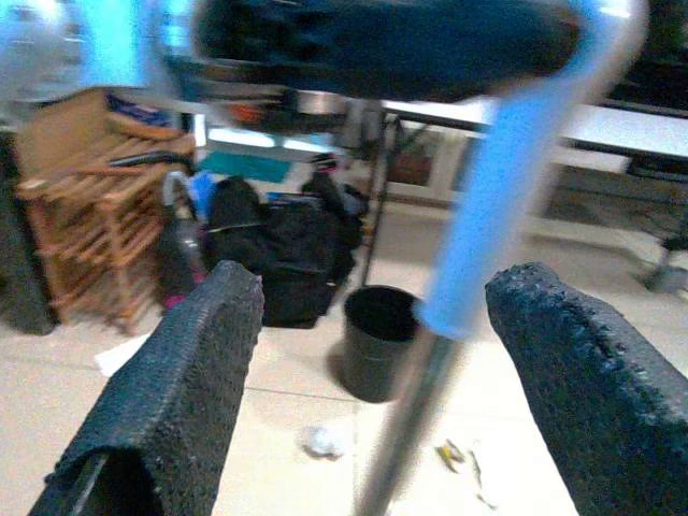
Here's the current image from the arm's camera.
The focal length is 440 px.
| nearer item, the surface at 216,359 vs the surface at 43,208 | surface at 216,359 |
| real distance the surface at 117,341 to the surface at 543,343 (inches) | 51.6 |
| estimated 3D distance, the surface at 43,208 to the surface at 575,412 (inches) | 50.4 |
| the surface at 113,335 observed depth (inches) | 47.5 |
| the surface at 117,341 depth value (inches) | 46.9 |
